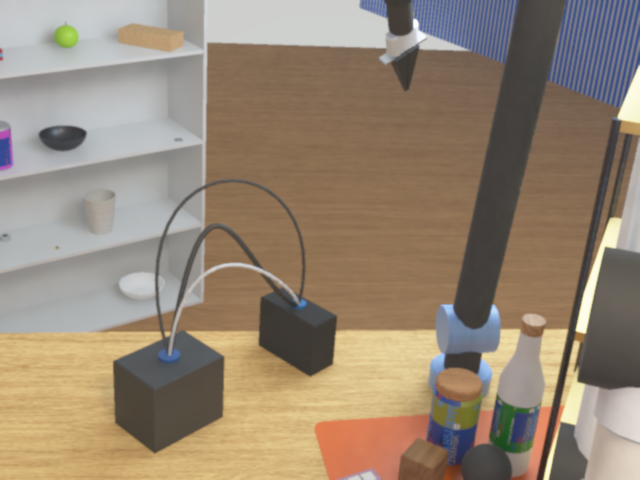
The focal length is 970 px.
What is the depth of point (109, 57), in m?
2.463
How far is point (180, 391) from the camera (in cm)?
130.9
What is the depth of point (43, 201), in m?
2.718
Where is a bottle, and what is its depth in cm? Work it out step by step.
Pixel: (520, 397)
Edge pixels: (497, 390), (541, 398)
Size in pixels = √((541 - 497)² + (398 - 390)²) = 45 px
Physical size ≈ 5.6 cm
Depth = focal length × physical size / size in pixels = 970 × 5.6 / 45 = 120.7 cm
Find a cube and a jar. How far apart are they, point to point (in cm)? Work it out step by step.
Cube: at (423, 461), depth ≈ 126.6 cm
Jar: at (455, 412), depth ≈ 128.7 cm
Difference across the image ≈ 7.5 cm
Depth difference = 128.7 - 126.6 = 2.1 cm
Distance = √(difference across the image² + depth difference²) = √(7.5² + 2.1²) = 7.8 cm
